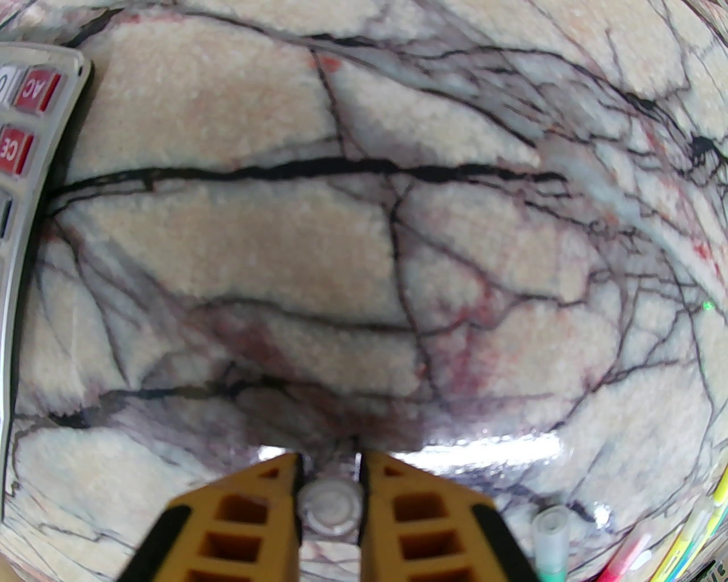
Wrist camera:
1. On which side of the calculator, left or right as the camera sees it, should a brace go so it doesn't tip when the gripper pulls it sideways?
Right.
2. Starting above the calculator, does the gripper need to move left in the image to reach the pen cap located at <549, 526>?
No.
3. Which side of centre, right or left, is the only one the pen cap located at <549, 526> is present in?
Right.
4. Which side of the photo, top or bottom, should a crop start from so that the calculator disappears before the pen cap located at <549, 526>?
Top.
